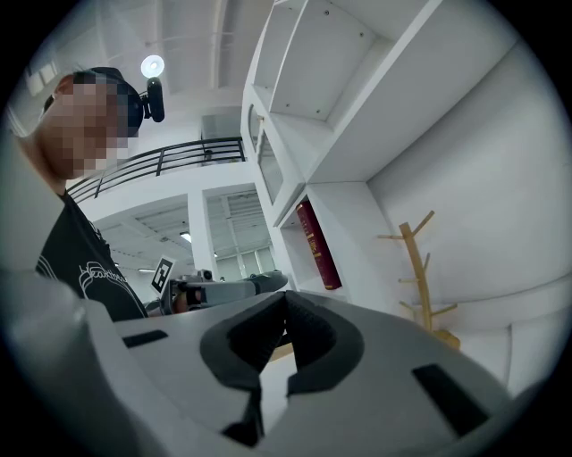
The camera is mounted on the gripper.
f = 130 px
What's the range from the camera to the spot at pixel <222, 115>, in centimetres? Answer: Around 274.9 centimetres.
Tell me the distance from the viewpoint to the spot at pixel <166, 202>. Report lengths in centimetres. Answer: Around 152.6 centimetres.
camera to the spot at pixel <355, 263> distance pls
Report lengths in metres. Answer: Around 0.266 metres.
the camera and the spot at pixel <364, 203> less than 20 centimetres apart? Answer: No.
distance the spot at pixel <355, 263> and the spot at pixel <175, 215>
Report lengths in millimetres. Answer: Around 3066 millimetres.
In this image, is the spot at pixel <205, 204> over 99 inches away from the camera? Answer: No.
